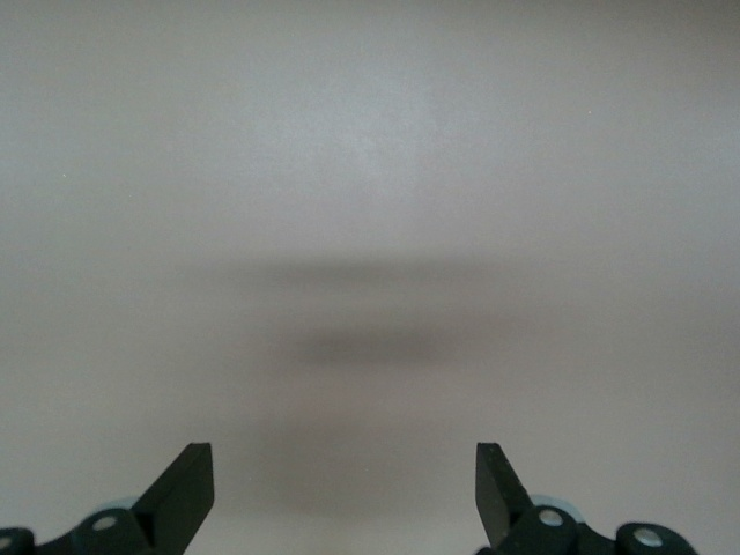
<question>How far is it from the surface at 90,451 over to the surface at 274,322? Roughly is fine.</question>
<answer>I'd say 29 centimeters.</answer>
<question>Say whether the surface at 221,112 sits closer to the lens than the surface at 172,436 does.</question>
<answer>Yes.</answer>
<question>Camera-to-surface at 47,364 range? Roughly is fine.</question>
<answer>It's roughly 52 centimeters from the lens.</answer>
